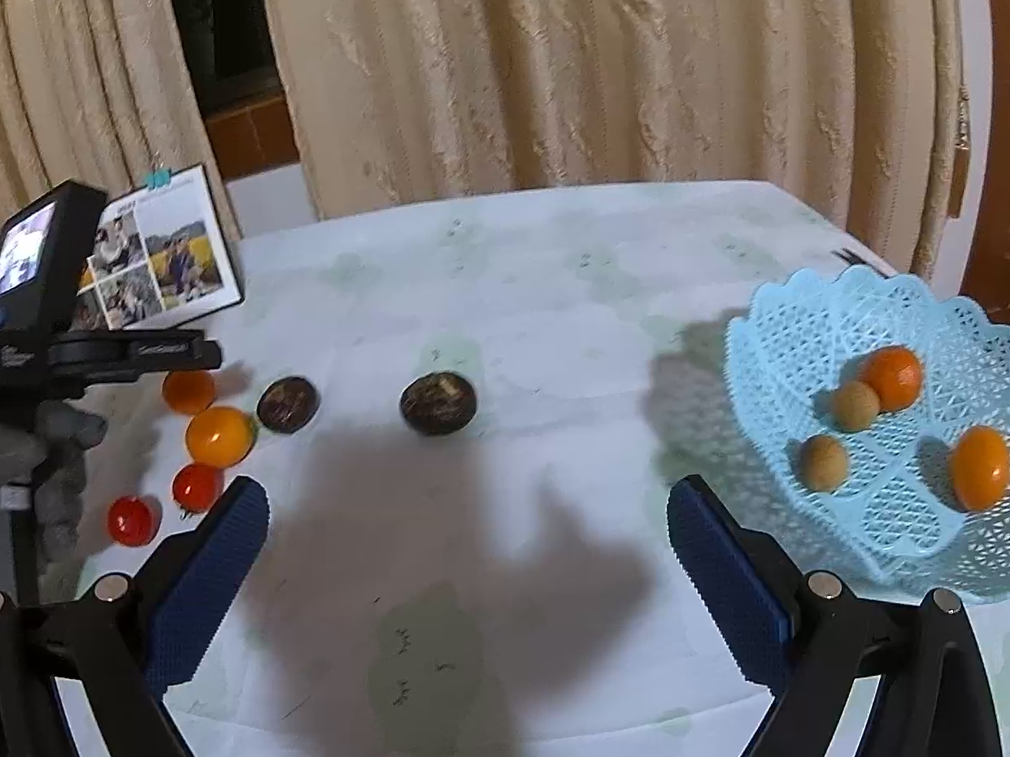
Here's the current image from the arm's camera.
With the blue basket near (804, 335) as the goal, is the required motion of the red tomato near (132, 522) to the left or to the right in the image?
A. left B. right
B

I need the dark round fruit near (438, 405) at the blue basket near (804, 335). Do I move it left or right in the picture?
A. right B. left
A

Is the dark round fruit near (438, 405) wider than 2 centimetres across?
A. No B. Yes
B

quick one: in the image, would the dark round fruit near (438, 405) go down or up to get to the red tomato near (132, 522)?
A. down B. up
A

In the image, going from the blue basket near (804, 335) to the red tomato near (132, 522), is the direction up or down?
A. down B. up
A

